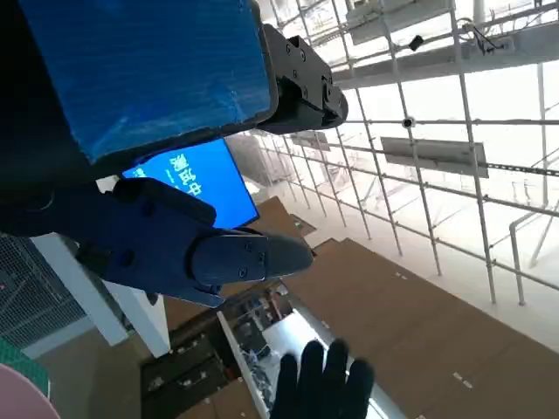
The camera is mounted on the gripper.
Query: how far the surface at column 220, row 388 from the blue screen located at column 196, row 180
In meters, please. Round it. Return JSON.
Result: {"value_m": 1.8}
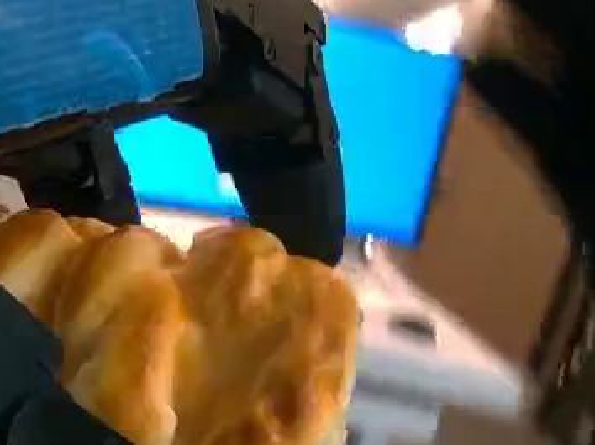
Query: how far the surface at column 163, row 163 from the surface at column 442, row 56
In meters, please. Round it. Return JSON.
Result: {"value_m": 0.5}
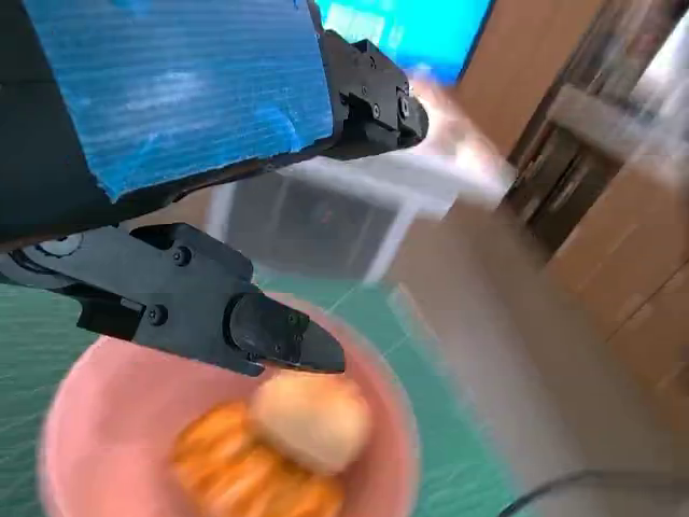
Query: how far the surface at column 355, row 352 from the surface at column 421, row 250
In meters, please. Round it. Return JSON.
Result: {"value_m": 1.9}
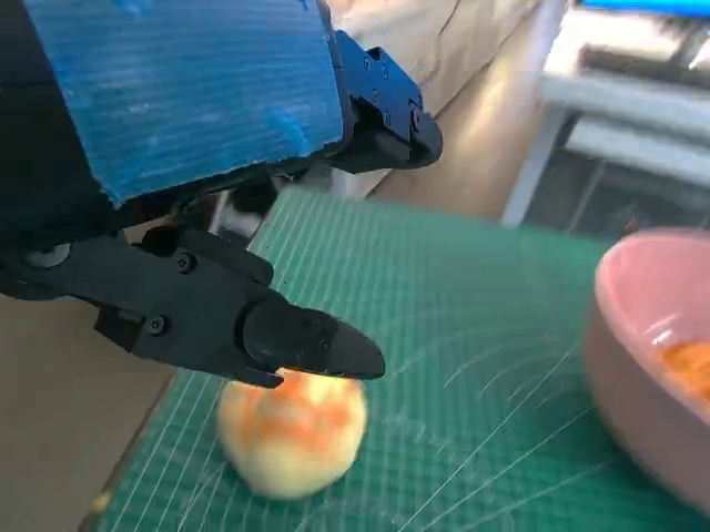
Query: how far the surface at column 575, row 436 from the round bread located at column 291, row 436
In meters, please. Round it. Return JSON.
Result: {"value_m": 0.2}
